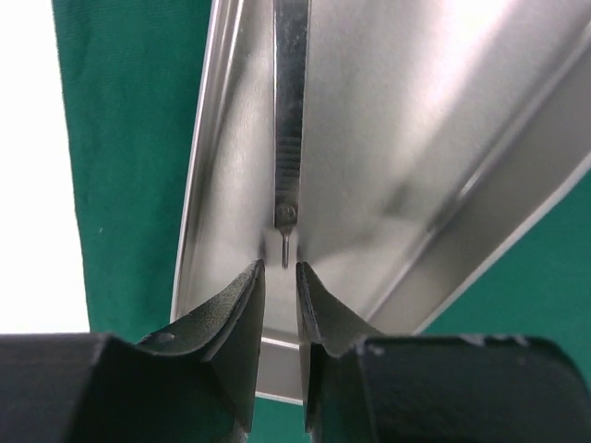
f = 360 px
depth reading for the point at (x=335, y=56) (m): 0.098
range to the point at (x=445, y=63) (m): 0.097
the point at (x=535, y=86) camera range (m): 0.100
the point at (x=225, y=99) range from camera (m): 0.107
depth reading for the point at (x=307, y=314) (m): 0.090
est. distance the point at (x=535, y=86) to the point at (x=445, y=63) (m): 0.027
